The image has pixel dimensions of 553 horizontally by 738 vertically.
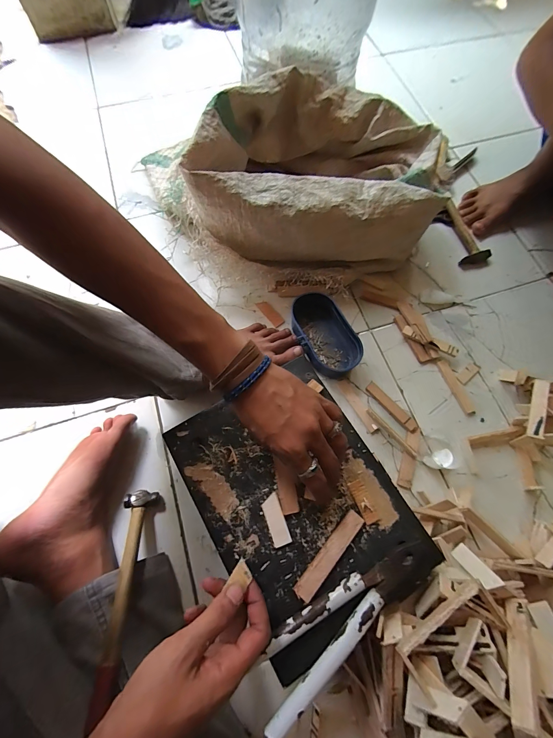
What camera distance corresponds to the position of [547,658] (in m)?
0.288

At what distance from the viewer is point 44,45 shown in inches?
34.43

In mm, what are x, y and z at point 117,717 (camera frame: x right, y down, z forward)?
(-111, 242, 219)

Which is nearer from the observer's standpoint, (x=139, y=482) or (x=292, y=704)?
(x=292, y=704)

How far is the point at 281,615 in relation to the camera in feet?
1.021

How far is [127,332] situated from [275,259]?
1.074 feet

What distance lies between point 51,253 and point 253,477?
0.284 metres

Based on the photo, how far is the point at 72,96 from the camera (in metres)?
1.013

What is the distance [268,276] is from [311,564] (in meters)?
0.431

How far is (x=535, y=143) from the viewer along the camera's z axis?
724 mm

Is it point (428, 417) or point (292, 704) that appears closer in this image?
point (292, 704)

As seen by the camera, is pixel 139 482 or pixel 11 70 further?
pixel 11 70

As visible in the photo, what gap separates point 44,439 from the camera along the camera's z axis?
52.0cm

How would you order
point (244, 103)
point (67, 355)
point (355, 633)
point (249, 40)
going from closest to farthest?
point (67, 355) < point (355, 633) < point (244, 103) < point (249, 40)

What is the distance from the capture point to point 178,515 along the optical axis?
0.467 meters

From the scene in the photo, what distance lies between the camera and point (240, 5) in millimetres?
521

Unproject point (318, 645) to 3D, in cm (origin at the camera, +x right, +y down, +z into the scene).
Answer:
(4.0, 26.4, 30.1)

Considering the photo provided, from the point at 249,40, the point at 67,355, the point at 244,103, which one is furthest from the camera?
the point at 249,40

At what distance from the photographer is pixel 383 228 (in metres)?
0.521

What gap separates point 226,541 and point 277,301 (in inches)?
16.47

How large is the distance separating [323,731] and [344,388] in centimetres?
43.7

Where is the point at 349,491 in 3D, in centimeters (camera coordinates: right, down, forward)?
(8.3, 13.8, 35.5)

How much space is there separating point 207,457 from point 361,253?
429mm
